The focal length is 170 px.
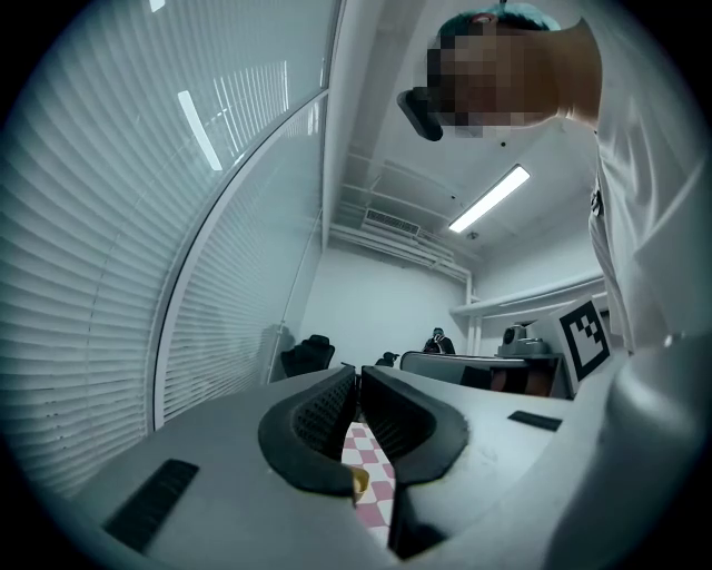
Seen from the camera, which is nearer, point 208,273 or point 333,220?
point 208,273

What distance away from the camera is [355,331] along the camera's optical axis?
8.167 feet

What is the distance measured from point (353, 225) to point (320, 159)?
1696 millimetres

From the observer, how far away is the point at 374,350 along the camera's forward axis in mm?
2472

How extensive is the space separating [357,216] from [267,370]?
246.5 centimetres

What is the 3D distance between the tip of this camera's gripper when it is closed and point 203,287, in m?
0.50

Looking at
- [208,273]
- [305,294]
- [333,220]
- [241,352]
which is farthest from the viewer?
[333,220]

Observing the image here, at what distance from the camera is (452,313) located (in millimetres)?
2906

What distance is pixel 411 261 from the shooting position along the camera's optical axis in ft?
9.99

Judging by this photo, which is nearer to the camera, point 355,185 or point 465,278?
point 355,185

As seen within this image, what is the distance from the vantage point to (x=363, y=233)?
2.46m

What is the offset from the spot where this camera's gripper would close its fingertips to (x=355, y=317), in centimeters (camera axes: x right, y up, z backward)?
(-6.3, -47.2, -243.4)

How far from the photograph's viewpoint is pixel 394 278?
2865 millimetres

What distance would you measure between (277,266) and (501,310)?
9.672ft

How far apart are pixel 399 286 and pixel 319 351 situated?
5.468 feet

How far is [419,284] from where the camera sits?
116.07 inches

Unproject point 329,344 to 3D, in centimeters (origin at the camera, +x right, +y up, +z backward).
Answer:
(-42.7, -89.1, -234.9)

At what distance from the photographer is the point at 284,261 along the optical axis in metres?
0.99

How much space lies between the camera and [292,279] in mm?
1263

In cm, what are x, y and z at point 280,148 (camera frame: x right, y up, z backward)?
(-29.7, 51.5, -50.0)

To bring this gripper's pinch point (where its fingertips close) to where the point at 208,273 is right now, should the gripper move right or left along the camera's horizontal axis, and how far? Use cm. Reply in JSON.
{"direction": "left", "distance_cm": 42.1}

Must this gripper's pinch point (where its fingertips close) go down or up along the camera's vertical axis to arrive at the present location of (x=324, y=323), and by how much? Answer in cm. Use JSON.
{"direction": "down", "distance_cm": 53.6}

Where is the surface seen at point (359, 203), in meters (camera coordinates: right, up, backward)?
(0.014, 1.329, -2.597)

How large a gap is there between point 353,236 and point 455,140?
185.3 cm

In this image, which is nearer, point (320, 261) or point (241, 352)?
point (241, 352)

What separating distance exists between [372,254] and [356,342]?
1.50 meters

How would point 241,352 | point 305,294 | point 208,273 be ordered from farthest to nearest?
1. point 305,294
2. point 241,352
3. point 208,273
